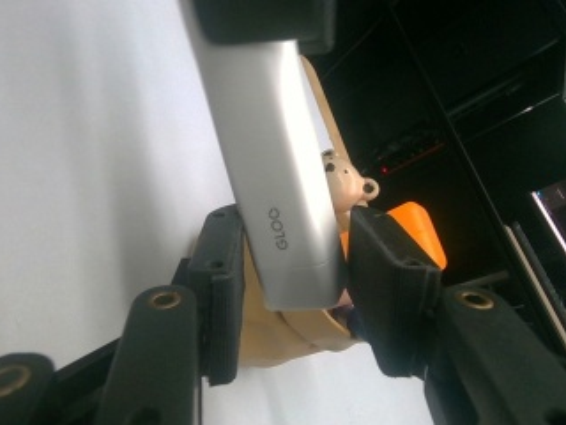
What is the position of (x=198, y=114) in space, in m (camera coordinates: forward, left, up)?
(0.281, 0.062, 0.073)

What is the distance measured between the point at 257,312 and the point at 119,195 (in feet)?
0.30

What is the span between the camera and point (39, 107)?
0.574ft

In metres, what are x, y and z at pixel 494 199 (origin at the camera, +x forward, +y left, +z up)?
(1.946, -1.031, 0.065)

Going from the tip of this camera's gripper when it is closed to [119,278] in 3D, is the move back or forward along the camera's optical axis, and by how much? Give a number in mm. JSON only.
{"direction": "forward", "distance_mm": 59}

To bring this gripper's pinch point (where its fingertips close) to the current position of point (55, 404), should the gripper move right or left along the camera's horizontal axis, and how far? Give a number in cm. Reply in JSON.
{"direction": "left", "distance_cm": 3.2}

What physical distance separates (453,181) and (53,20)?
1954 mm

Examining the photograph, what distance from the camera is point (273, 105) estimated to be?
7.6 centimetres

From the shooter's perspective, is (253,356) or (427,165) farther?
(427,165)

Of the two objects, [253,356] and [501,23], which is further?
[501,23]

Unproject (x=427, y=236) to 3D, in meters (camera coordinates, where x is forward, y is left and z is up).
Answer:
(0.134, -0.049, -0.008)

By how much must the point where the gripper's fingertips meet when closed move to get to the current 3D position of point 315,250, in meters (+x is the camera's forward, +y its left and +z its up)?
(-0.026, -0.006, -0.002)

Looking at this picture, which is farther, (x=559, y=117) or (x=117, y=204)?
(x=559, y=117)

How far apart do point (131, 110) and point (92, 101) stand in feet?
0.08

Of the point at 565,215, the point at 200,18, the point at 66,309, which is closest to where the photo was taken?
the point at 200,18

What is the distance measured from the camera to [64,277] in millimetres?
151

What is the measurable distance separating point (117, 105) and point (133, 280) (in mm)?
106

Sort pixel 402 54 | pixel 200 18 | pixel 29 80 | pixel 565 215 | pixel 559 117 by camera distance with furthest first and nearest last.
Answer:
pixel 559 117 > pixel 565 215 > pixel 402 54 > pixel 29 80 > pixel 200 18

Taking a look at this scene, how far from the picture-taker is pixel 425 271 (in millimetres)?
71

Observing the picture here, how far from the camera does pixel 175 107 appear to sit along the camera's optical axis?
0.26 m

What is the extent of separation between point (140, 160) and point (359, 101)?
1364 millimetres

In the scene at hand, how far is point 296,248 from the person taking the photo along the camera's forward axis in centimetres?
8.8

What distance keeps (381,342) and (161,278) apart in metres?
0.14

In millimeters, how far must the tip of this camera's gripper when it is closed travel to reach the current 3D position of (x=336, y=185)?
58

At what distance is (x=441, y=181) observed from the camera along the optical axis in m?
1.96

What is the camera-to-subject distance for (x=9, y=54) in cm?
17.4

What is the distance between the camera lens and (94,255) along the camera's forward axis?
16.6 centimetres
